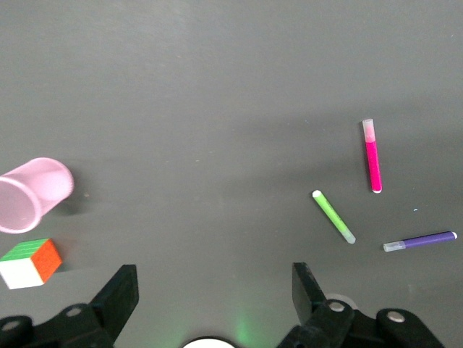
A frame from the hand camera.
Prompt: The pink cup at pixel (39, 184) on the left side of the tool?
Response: Yes.

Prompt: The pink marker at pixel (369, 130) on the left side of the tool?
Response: No.

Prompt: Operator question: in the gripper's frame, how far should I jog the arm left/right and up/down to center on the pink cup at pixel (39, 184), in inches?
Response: Left by 11.0 in; up by 1.2 in.

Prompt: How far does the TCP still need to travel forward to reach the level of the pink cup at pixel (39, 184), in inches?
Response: About 9.9 in.

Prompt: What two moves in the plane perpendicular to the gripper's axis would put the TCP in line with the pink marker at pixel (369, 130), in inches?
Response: Right by 8.8 in; up by 4.4 in.

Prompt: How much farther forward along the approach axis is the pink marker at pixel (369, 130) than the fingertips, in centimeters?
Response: About 28.9 cm.

